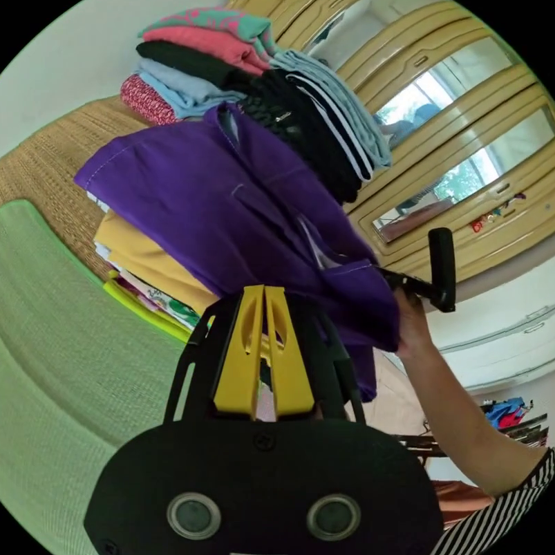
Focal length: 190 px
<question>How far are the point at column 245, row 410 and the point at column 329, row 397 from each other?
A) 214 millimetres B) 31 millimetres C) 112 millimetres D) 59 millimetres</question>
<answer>B</answer>
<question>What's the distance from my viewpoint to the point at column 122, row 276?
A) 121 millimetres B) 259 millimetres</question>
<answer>B</answer>
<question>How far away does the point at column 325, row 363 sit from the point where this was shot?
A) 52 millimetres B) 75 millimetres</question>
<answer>B</answer>
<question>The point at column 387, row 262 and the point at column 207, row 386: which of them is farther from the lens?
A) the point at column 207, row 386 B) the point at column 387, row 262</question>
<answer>B</answer>
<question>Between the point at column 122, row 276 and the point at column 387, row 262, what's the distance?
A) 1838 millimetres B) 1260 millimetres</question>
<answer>B</answer>
